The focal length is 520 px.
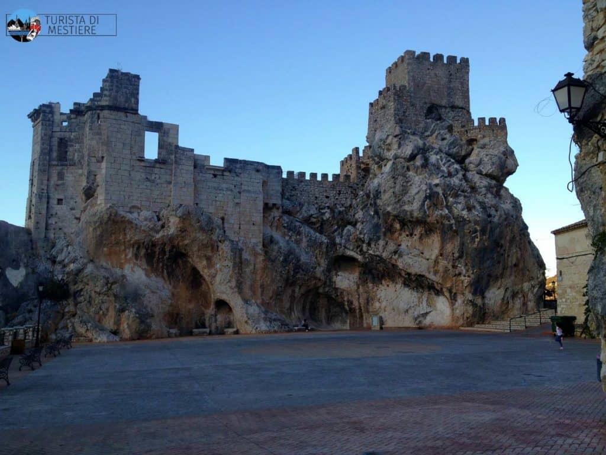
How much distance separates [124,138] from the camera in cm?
2883

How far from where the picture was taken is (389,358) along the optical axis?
51.7 ft

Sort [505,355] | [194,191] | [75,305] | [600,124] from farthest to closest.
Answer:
1. [194,191]
2. [75,305]
3. [505,355]
4. [600,124]

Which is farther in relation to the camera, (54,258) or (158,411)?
(54,258)

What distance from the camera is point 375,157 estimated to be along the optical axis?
112ft

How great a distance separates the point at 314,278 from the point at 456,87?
1633cm

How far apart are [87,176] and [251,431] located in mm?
24056

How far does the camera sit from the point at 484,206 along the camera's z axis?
100.0ft

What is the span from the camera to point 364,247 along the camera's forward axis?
32375mm

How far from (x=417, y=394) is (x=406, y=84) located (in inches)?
1097

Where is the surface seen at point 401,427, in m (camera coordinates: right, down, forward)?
(1.45, 2.95, 7.62)

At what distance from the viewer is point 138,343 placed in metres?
23.2

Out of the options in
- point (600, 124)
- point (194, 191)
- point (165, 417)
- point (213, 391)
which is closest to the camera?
point (600, 124)

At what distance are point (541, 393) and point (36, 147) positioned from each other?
28.6 m

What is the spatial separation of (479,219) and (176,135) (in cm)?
1828

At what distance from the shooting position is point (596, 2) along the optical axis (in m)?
6.90

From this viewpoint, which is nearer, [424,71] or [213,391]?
[213,391]

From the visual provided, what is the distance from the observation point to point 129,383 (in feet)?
39.1

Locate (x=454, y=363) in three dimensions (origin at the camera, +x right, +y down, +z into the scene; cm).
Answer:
(425, 380, 1446)

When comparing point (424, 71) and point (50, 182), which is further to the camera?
point (424, 71)

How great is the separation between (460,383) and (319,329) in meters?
21.1

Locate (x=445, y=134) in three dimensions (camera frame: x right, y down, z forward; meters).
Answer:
(9.24, -6.05, 33.53)

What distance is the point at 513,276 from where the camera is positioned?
30812mm
